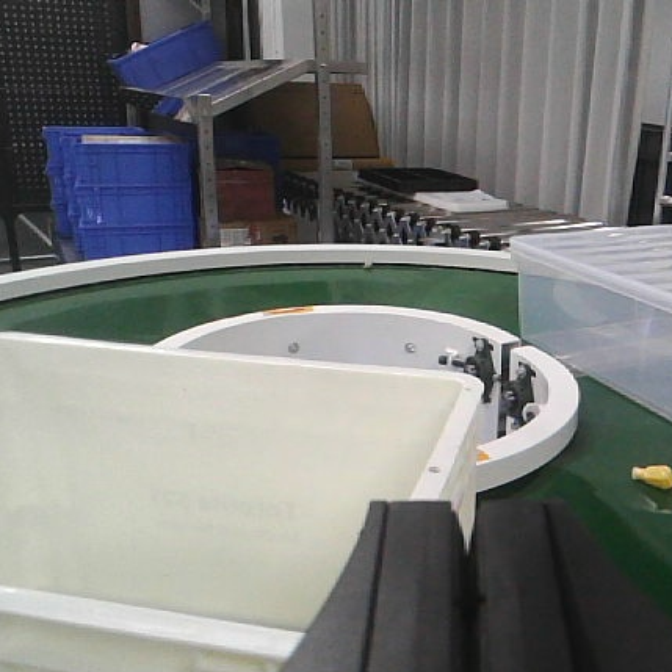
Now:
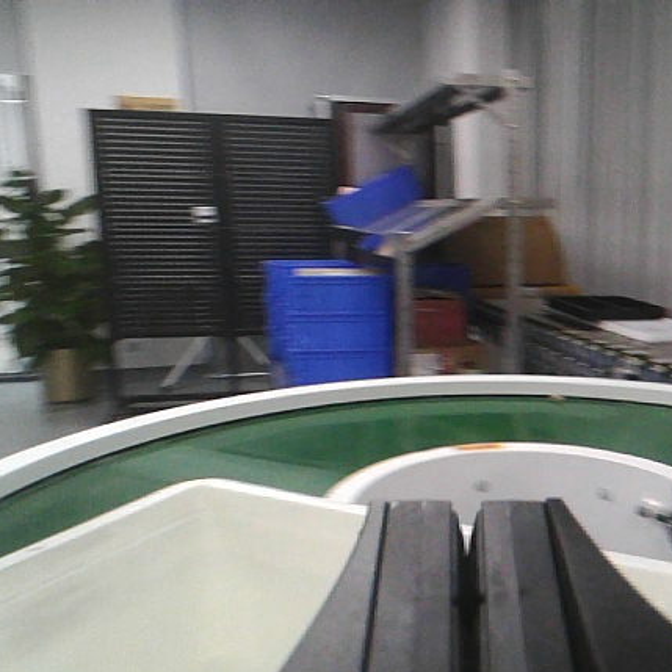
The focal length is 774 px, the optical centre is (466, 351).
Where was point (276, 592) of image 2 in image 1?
[81, 432]
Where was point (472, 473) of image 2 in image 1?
[283, 335]
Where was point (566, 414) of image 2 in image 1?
[376, 279]
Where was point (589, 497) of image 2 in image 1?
[396, 351]
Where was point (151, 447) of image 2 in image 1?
out of view
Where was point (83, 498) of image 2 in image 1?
out of view
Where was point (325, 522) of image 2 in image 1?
[125, 362]
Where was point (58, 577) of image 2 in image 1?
out of view
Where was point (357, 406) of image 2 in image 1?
[161, 278]
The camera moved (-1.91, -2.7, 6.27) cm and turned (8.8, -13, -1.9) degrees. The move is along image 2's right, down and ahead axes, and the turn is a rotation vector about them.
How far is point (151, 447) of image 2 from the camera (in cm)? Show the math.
In image 1: out of view, so can't triangulate
Depth by eye ≈ 138.2 cm
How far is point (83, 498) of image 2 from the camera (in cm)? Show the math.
In image 1: out of view, so can't triangulate
Depth by eye ≈ 113.7 cm
